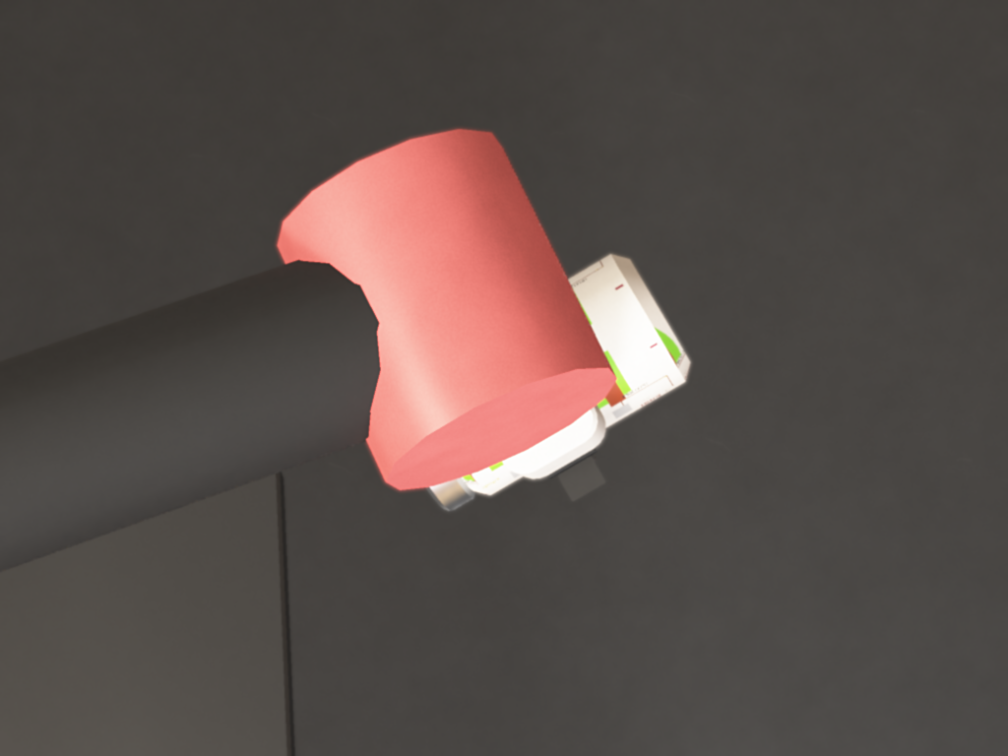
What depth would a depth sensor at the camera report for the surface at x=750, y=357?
The estimated depth of the surface at x=750, y=357 from the camera is 197.2 cm.
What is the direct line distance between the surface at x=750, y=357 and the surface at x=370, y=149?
The surface at x=750, y=357 and the surface at x=370, y=149 are 38.9 cm apart.
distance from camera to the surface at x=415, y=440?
Looking through the camera, the surface at x=415, y=440 is about 70.5 cm away.
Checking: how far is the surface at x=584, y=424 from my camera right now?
Judging by eye, the surface at x=584, y=424 is 86.8 cm from the camera.
